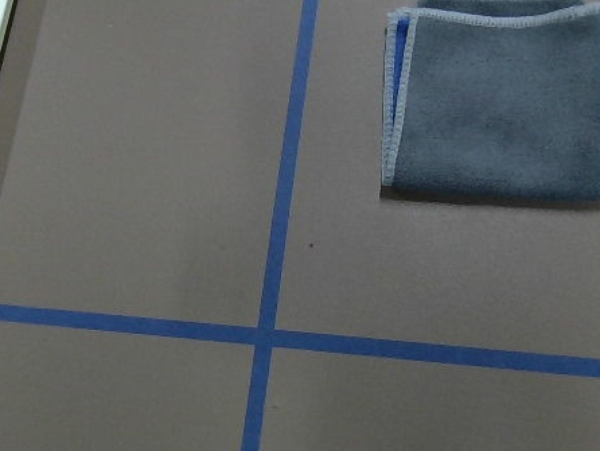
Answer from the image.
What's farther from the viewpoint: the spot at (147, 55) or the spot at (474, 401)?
spot at (147, 55)

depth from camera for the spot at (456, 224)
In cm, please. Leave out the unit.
36.1

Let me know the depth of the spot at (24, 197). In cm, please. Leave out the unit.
40.3

